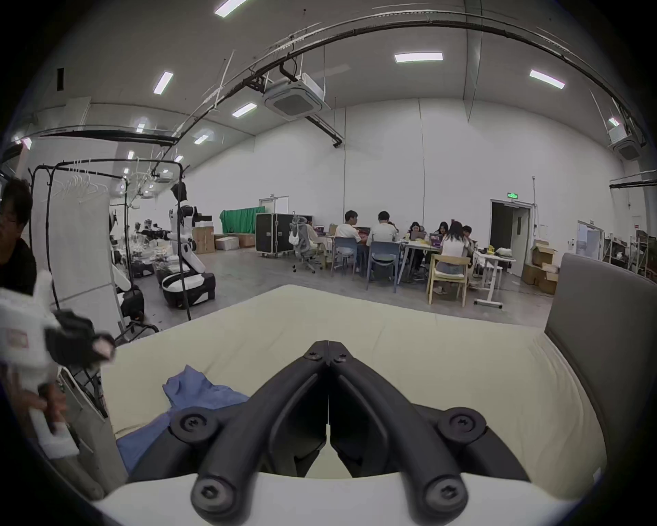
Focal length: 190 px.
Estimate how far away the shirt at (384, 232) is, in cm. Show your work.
Real size ≈ 46.2 cm
Endpoints: (368, 235), (396, 230)
Apparent size = √((396 − 368)² + (235 − 230)²) = 28 px
Distance = focal length × real size ÷ apparent size = 190 × 46.2 ÷ 28 = 313.5 cm
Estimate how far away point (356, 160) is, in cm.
587.3
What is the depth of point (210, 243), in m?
6.153
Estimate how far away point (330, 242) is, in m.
4.483
